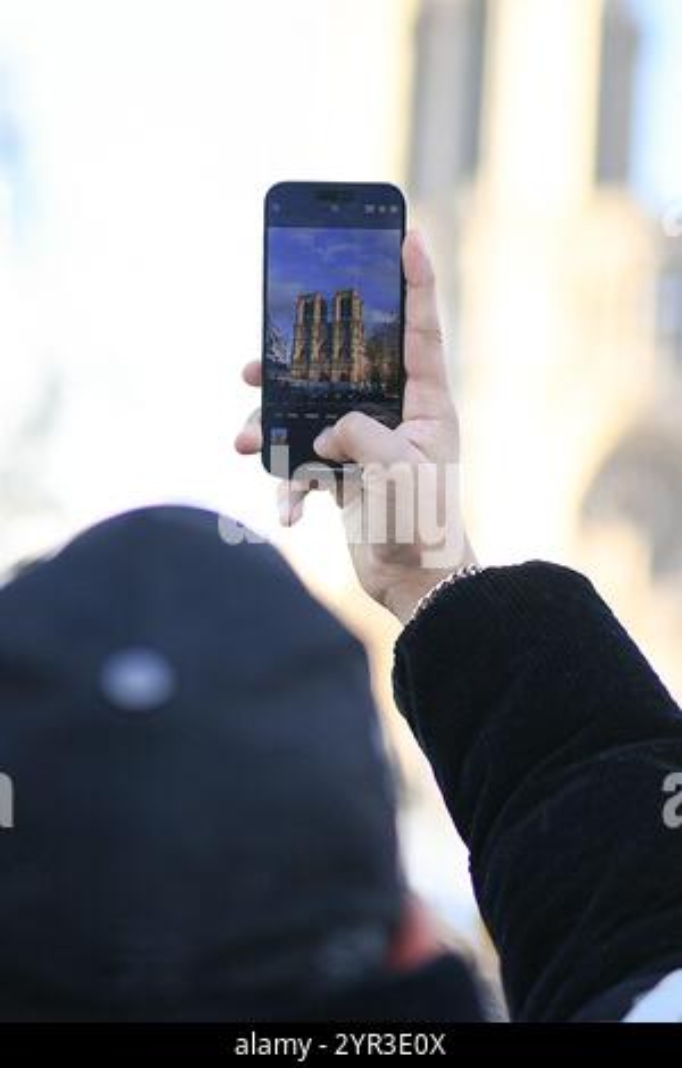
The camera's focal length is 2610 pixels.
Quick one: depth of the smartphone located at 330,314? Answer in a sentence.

In camera coordinates, the smartphone located at 330,314 has a depth of 1.32 m.

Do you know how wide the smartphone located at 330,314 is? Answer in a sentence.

The smartphone located at 330,314 measures 0.07 m across.

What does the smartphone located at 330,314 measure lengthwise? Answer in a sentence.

In the real world, the longest dimension of the smartphone located at 330,314 is about 0.15 m.

